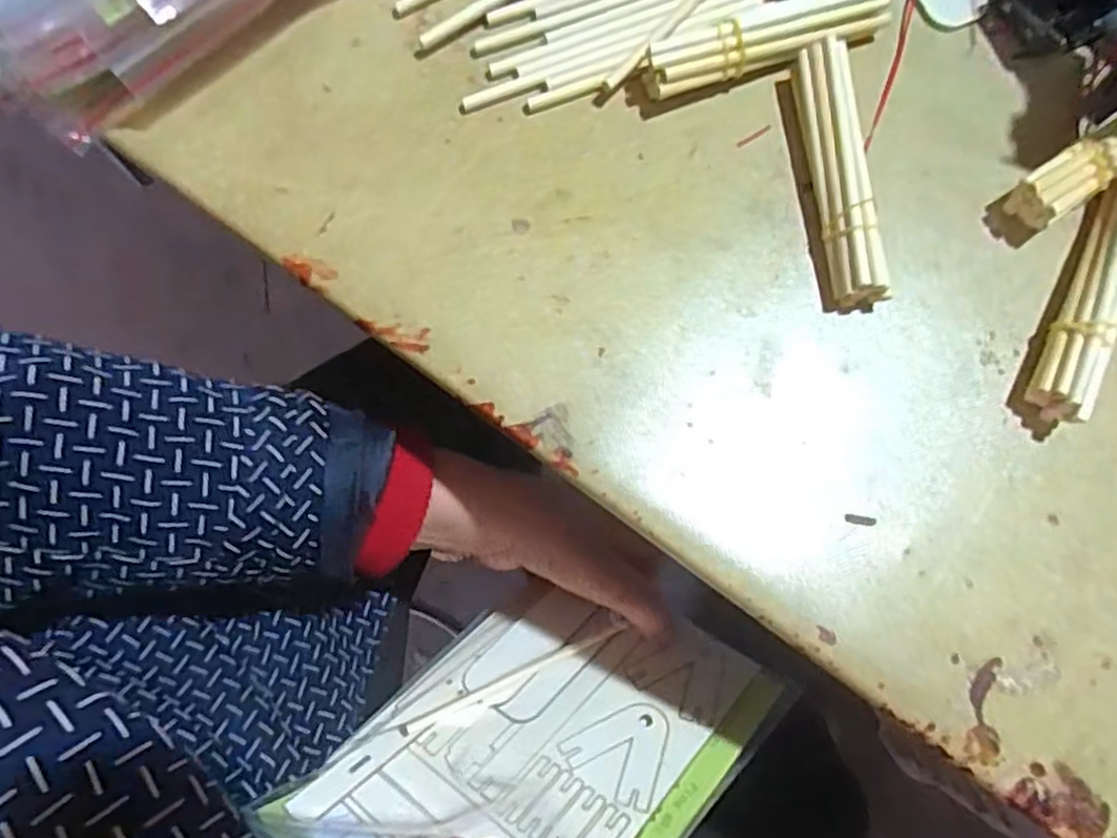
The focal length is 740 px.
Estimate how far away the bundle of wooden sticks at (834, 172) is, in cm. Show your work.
Endpoints: (816, 42), (862, 308)
Actual size ≈ 10.3 cm
Apparent size = √((862 - 816)² + (308 - 42)²) = 270 px
Depth = focal length · actual size / apparent size = 740 · 10.3 / 270 = 28.2 cm
